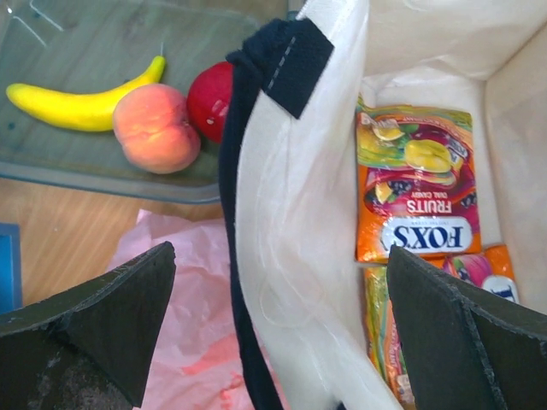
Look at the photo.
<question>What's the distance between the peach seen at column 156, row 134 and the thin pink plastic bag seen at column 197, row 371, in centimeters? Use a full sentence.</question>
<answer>The distance separating the peach seen at column 156, row 134 and the thin pink plastic bag seen at column 197, row 371 is roughly 19.8cm.</answer>
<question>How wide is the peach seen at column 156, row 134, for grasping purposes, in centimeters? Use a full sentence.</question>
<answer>A gripper closing on the peach seen at column 156, row 134 needs an opening of about 6.1cm.</answer>
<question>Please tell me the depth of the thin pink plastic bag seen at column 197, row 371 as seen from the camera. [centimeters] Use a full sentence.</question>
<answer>The thin pink plastic bag seen at column 197, row 371 has a depth from the camera of 29.1cm.</answer>
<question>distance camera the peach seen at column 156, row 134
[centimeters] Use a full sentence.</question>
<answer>The camera is separated from the peach seen at column 156, row 134 by 31.5cm.</answer>
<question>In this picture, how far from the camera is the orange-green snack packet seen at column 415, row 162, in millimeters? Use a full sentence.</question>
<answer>The orange-green snack packet seen at column 415, row 162 has a depth from the camera of 332mm.</answer>
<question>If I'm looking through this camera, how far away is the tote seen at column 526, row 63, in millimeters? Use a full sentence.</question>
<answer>From the lens, the tote seen at column 526, row 63 is about 291mm away.</answer>
